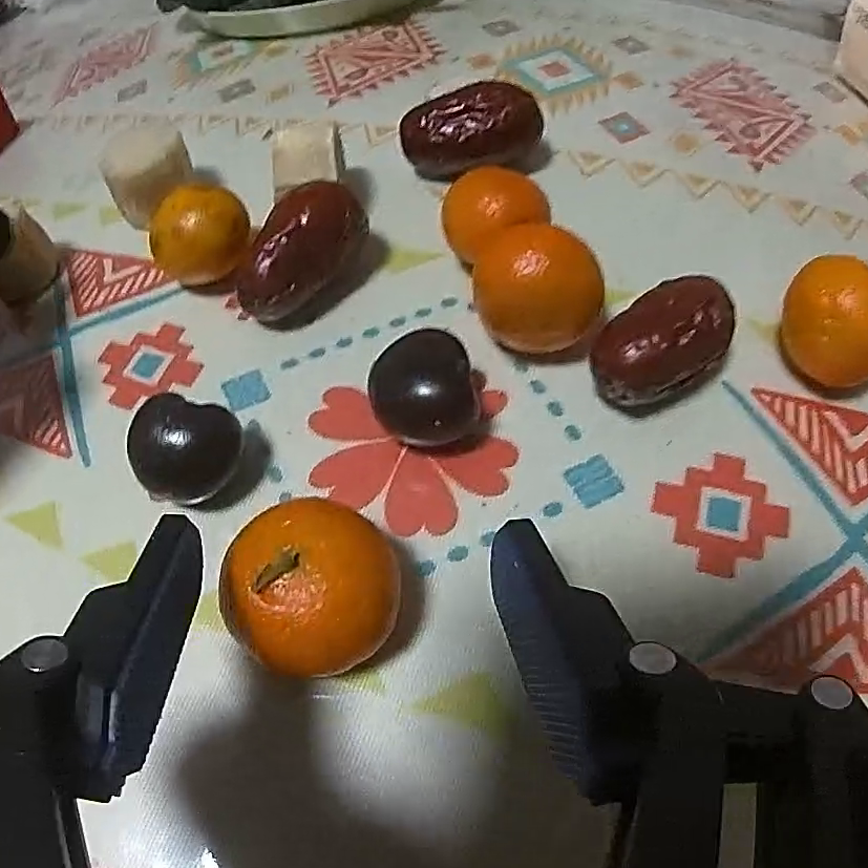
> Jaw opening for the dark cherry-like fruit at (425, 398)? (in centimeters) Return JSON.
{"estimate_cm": 2.5}
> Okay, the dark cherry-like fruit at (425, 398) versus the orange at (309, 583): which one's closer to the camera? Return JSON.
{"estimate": "orange"}
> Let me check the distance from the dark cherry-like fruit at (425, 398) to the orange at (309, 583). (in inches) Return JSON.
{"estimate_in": 2.1}
